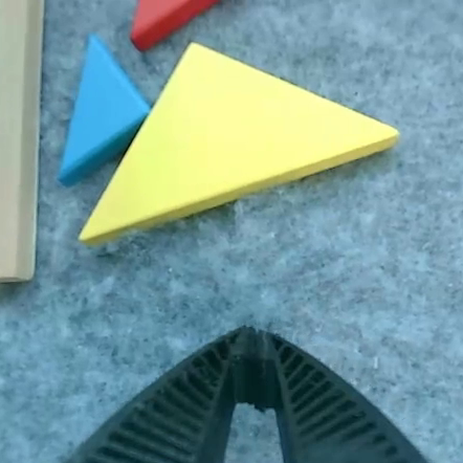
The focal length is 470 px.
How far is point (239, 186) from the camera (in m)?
0.129
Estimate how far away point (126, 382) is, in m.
0.135
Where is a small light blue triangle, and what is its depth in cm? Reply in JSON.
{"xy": [102, 110], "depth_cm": 13.7}
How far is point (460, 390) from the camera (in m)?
0.128
